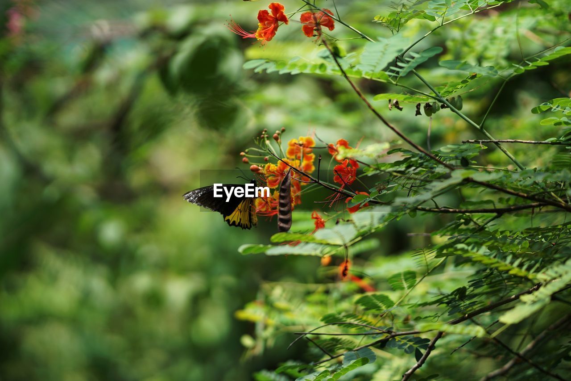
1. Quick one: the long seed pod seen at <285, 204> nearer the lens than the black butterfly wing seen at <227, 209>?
yes
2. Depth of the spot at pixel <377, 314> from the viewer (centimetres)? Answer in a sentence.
In this image, the depth of the spot at pixel <377, 314> is roughly 77.8 centimetres.
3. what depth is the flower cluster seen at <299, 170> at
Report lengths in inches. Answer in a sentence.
In camera coordinates, the flower cluster seen at <299, 170> has a depth of 26.1 inches.
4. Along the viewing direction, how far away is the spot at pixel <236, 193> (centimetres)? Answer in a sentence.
The camera is separated from the spot at pixel <236, 193> by 72.5 centimetres.
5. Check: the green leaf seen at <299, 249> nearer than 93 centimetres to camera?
yes
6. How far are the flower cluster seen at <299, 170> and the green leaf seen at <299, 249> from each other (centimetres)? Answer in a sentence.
The distance from the flower cluster seen at <299, 170> to the green leaf seen at <299, 249> is 8.8 centimetres.
